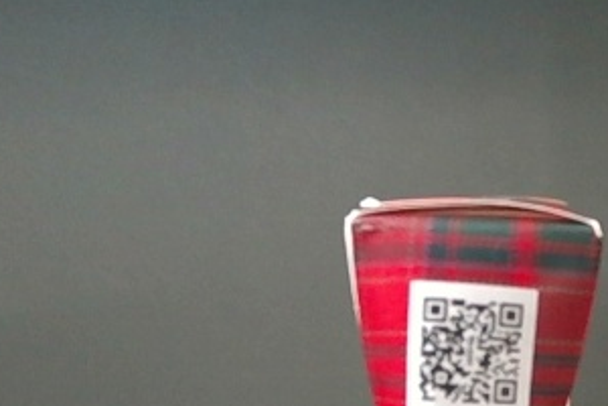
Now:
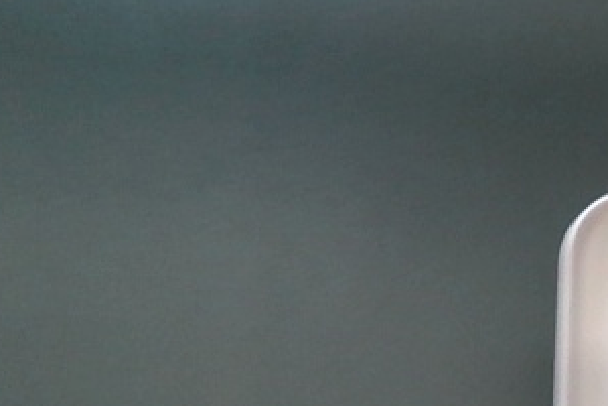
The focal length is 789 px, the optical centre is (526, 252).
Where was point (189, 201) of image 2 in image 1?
[507, 79]
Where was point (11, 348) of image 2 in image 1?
[392, 198]
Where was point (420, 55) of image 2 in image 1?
out of view
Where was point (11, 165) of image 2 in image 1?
[373, 66]
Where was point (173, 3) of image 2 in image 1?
out of view
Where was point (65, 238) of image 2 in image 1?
[421, 115]
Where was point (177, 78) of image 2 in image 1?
out of view
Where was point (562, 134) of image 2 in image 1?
out of view
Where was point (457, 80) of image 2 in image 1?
out of view
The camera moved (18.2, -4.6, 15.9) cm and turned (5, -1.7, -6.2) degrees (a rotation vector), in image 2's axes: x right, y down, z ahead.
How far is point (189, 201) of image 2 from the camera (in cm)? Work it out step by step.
In image 1: (507, 79)
Lens distortion: small
Without the rotation = (507, 79) rotated by (-5, 1.7, 6.2) degrees = (545, 150)
Shift in x = 545 − 189 = 356 px
Pixels from centre = 545 − 526 = 19 px
Depth = (focal length × move right − pixels from centre × move ahead) / shift = (789 × 18.2 − 19 × 15.9) / 356 = (14359.8 − 302.1) / 356 = 14057.7 / 356 = 39.5 cm
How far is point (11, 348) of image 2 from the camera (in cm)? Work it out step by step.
In image 1: (392, 198)
Lens distortion: small
Without the rotation = (392, 198) rotated by (-5, 1.7, 6.2) degrees = (419, 254)
Shift in x = 419 − 11 = 408 px
Pixels from centre = 419 − 526 = -107 px
Depth = (focal length × move right − pixels from centre × move ahead) / shift = (789 × 18.2 − (-107) × 15.9) / 408 = (14359.8 − (-1701.3)) / 408 = 16061.1 / 408 = 39.4 cm
